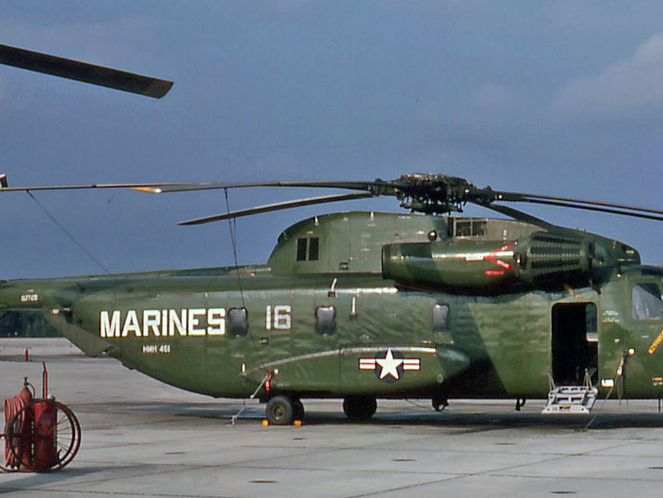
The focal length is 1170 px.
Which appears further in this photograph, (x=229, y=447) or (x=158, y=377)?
(x=158, y=377)

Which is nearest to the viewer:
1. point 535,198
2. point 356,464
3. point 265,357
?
point 356,464

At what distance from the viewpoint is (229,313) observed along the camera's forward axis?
2349 cm

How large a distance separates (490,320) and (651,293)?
9.63 feet

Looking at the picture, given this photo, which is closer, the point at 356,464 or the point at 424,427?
the point at 356,464

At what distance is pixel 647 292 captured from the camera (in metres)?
21.3

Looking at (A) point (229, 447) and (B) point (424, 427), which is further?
(B) point (424, 427)

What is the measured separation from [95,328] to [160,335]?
1514 mm

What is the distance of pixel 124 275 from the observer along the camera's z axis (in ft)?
82.6

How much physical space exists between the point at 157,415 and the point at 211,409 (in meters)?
2.56

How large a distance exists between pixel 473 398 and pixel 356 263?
3.46 m

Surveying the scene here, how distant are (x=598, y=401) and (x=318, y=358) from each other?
27.5 feet

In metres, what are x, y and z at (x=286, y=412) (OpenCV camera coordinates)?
(-0.88, 3.21, 22.96)

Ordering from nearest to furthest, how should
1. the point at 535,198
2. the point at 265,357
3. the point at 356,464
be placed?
the point at 356,464
the point at 535,198
the point at 265,357

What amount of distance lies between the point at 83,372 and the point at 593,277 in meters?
28.9

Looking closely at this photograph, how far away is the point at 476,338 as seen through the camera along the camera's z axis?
71.4 ft

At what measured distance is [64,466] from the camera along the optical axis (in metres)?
15.3

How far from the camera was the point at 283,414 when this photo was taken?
2296cm

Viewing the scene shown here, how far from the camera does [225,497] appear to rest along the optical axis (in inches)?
483

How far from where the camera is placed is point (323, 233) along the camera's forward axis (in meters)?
23.3

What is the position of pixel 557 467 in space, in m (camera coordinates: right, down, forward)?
(2.92, 2.80, 15.06)

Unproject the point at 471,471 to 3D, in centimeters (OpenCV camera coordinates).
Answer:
(174, 277, 1455)

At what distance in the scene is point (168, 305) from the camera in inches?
945
